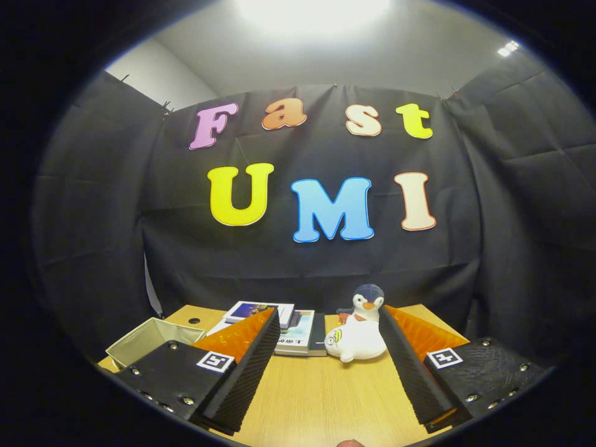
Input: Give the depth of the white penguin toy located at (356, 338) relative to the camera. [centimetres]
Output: 44.8 cm
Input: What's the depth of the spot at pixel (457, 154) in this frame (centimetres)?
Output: 79.0 cm
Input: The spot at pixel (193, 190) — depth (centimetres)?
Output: 94.5 cm
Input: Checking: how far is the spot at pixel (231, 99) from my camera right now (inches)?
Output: 37.9 in
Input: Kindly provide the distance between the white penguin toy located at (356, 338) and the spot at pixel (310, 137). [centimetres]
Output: 96.1 cm
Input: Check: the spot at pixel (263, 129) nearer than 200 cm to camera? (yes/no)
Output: yes
